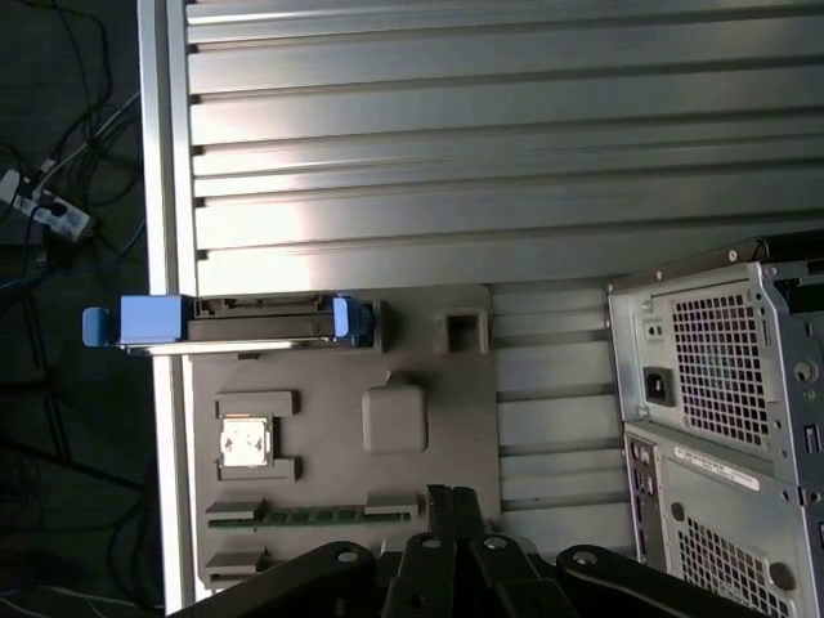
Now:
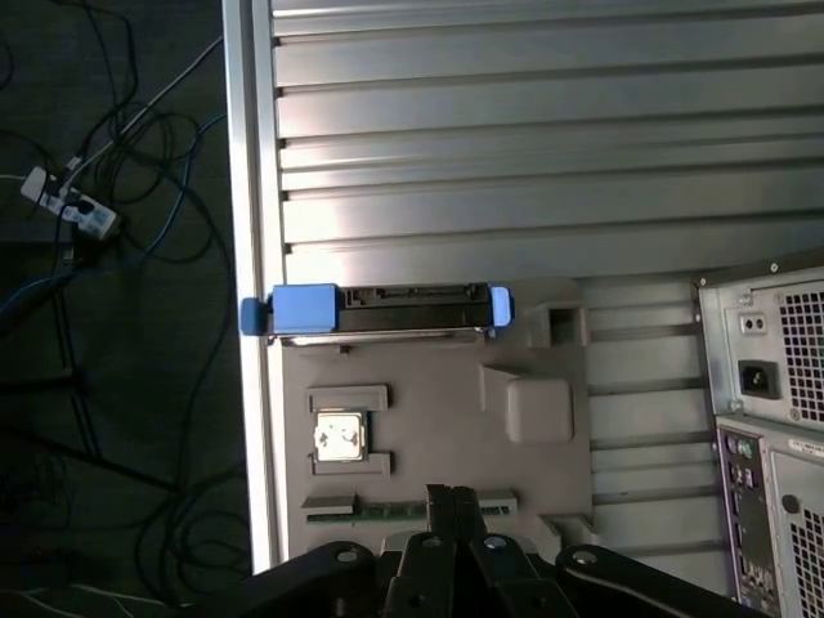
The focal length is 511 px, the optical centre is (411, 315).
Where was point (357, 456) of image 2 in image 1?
[262, 461]
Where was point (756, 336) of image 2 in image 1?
[656, 343]
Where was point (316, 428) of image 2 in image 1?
[221, 433]
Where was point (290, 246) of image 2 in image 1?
[205, 253]
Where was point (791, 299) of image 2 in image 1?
[680, 306]
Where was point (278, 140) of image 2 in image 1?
[193, 148]
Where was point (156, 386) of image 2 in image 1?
[129, 388]
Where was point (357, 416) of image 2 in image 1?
[262, 422]
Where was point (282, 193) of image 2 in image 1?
[196, 200]
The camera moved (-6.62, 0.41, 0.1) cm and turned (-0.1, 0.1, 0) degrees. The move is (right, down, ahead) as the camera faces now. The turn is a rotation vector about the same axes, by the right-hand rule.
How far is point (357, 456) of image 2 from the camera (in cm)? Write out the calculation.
In image 1: (262, 461)
Lens distortion: small
Corrected for the turn = (262, 461) rotated by (0.1, -0.1, 0) degrees = (261, 460)
Shift in x = 261 - 357 = -96 px
Pixels from centre = 261 - 411 = -150 px
Depth = (focal length * move right - pixels from centre * move ahead) / shift = (511 * (-6.62) - (-150) * 0.1) / (-96) = (-3382.82 - (-15)) / (-96) = -3367.82 / (-96) = 35.1 cm
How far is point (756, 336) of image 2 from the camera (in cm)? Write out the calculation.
In image 1: (656, 343)
Lens distortion: small
Corrected for the turn = (656, 343) rotated by (0.1, -0.1, 0) degrees = (655, 342)
Shift in x = 655 - 756 = -101 px
Pixels from centre = 655 - 411 = 244 px
Depth = (focal length * move right - pixels from centre * move ahead) / shift = (511 * (-6.62) - 244 * 0.1) / (-101) = (-3382.82 - 24.4) / (-101) = -3407.22 / (-101) = 33.7 cm
